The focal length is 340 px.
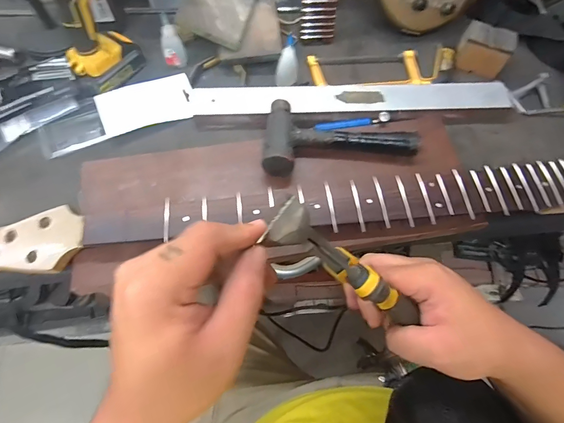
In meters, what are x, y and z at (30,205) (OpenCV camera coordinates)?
(-0.313, -0.007, 0.416)

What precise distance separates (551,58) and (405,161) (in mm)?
372

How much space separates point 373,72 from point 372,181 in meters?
0.276

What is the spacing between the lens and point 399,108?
0.502 meters

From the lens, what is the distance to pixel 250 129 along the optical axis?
50.2 cm

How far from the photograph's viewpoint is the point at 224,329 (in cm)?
18.2

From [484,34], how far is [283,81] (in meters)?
0.336

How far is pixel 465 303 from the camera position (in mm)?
271

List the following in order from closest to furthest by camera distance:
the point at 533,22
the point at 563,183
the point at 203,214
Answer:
1. the point at 203,214
2. the point at 563,183
3. the point at 533,22

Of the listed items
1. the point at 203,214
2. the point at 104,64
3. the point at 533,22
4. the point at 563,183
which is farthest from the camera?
the point at 533,22

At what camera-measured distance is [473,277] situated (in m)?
0.800

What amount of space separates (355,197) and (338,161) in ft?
0.198

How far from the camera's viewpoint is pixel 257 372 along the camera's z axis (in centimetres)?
53.2

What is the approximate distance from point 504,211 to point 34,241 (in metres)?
0.560

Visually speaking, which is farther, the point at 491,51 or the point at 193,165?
the point at 491,51

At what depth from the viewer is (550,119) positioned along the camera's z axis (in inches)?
20.99

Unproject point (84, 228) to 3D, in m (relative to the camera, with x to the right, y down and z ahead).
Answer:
(-0.223, 0.019, 0.378)

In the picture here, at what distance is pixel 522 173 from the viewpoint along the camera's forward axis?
43.7 centimetres

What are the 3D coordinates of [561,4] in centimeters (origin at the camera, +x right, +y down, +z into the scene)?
(49.1, -36.5, 59.9)

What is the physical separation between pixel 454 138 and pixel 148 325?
1.613 feet

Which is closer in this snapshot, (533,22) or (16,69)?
(16,69)

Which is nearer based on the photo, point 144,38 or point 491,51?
point 491,51

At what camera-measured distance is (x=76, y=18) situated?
0.439 m
